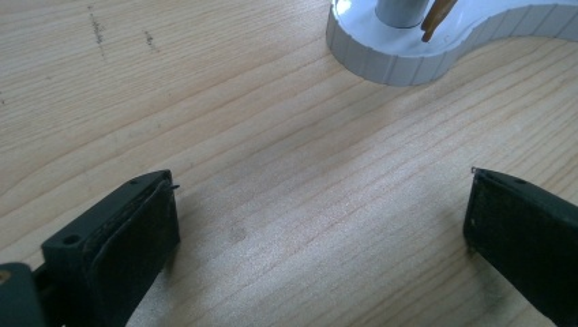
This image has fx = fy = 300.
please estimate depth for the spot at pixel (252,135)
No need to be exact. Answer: 11 centimeters
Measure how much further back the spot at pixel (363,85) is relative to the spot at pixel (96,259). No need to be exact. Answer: 7 centimeters
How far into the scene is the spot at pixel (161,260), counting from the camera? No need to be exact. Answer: 8 centimeters
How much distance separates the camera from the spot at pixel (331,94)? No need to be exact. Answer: 12 centimeters
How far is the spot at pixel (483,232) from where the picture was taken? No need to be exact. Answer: 8 centimeters
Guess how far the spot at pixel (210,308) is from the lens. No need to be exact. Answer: 9 centimeters
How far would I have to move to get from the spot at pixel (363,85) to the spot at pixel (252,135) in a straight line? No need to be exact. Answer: 5 centimeters
